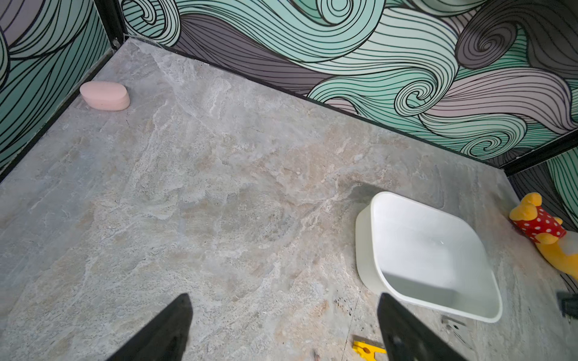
Which direction, left or right as seen by the camera, moves the yellow clothespin horizontally farther from the pink oval block at pixel <105, 95>?
Answer: right
If a sideways scanning beam hits the yellow clothespin after the pink oval block at pixel <105, 95>, is it travelling toward the right or left?
Answer: right
If the photo were a map with north at the top, would the yellow clothespin be north of the pink oval block at pixel <105, 95>?
Answer: no
